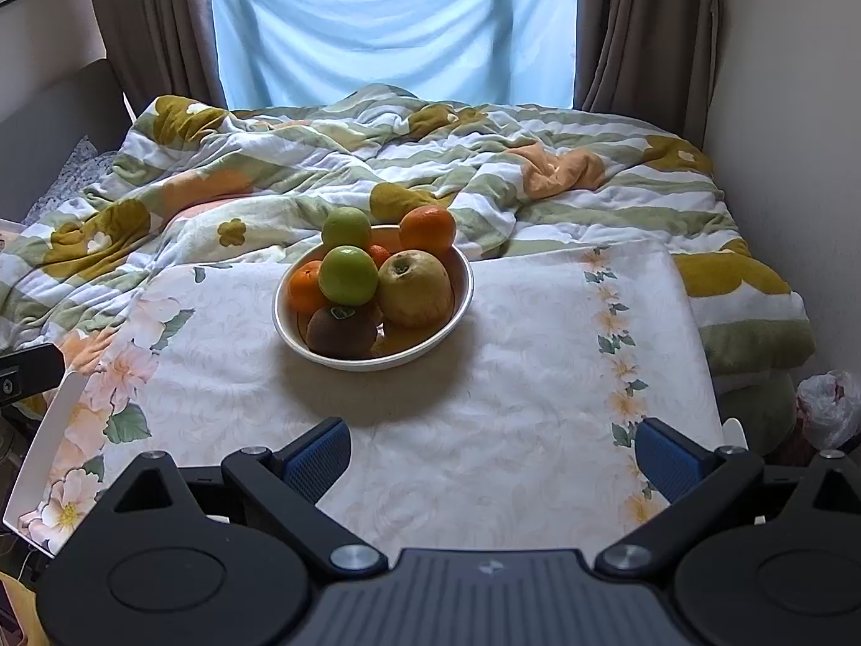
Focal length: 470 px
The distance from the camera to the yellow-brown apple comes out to 399 millimeters.
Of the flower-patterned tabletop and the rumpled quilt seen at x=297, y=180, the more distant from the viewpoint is the rumpled quilt.
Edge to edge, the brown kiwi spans 45 millimeters.
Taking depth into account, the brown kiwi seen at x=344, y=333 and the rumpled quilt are 732 millimeters apart.
